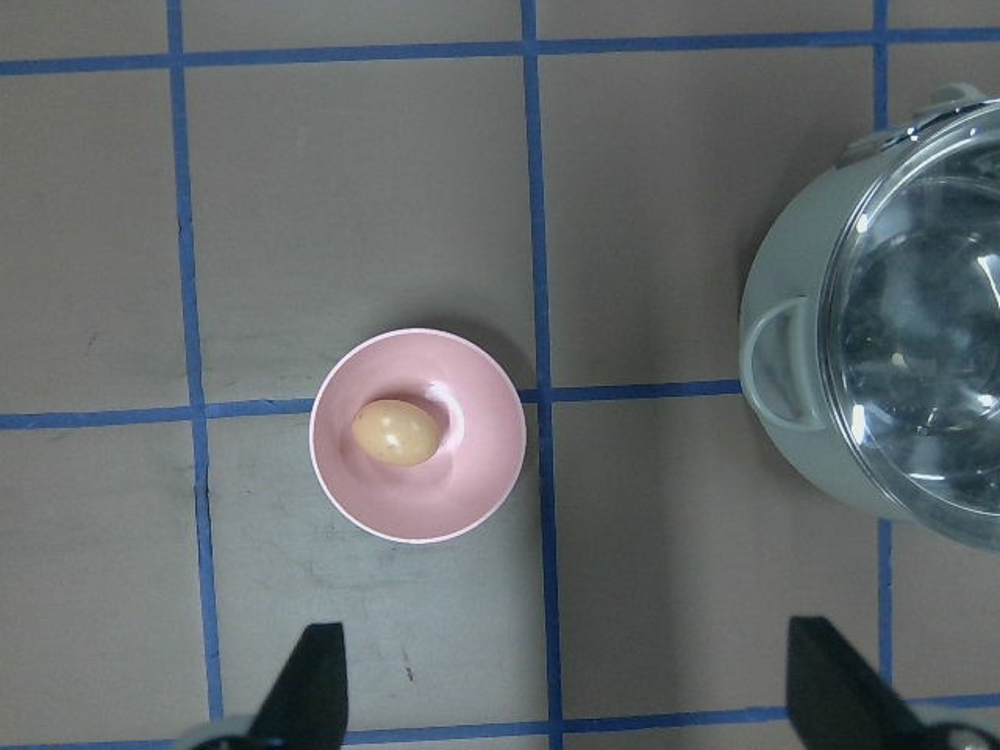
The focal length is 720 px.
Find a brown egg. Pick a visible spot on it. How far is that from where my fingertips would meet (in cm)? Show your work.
Where the fingertips would meet: pixel (560, 637), depth ≈ 16.0 cm
Brown egg: pixel (397, 433), depth ≈ 47.1 cm
Ahead = object depth − fingertip depth = 47.1 − 16.0 = 31.1 cm
Right of the fingertips ≈ -8.3 cm
Down from the fingertips ≈ -2.0 cm
Straight-line distance = √(ahead² + right² + down²) = √(31.1² + (-8.3)² + (-2.0)²) = 32.3 cm
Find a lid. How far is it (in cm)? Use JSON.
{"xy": [911, 296], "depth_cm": 45.9}
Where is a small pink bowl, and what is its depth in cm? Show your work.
Location: (422, 503)
Edge pixels: (321, 387), (512, 483)
Apparent span = √((512 − 321)² + (483 − 387)²) = 214 px
True span ≈ 13.4 cm
Distance from the camera = focal length × true span / apparent span = 720 × 13.4 / 214 = 45.1 cm
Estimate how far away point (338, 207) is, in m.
0.498
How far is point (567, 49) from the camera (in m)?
0.496
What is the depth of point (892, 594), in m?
0.518
